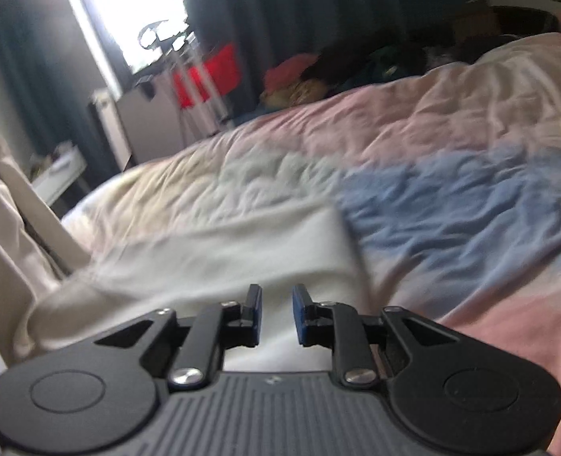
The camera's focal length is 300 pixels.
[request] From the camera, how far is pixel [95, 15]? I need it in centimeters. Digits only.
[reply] 128.1
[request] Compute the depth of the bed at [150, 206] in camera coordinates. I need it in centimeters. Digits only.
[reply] 53.3
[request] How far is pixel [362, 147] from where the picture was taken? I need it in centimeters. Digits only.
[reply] 43.4
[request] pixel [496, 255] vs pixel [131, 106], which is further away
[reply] pixel [131, 106]
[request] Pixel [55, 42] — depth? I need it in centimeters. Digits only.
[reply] 124.6
